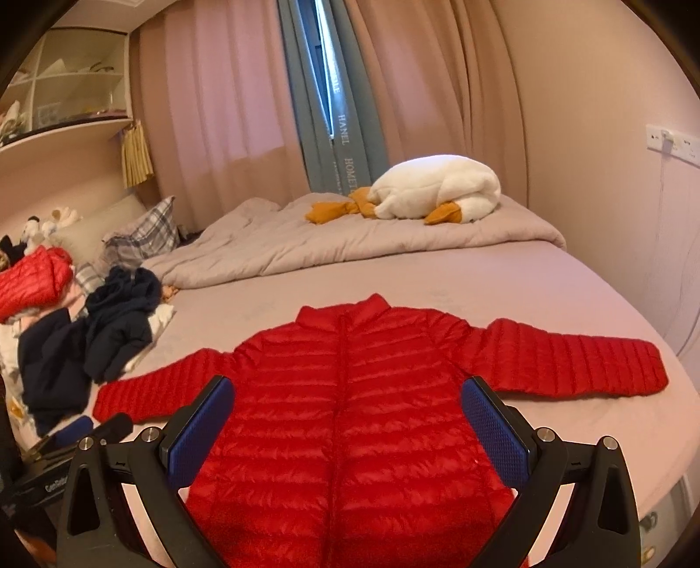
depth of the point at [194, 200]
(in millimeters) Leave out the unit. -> 1417
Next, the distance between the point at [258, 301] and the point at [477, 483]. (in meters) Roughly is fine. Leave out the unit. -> 0.66
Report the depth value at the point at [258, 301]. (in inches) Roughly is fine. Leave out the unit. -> 28
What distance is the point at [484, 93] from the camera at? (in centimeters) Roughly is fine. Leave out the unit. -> 101
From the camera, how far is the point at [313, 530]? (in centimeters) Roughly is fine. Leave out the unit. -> 19
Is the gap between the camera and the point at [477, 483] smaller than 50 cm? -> yes
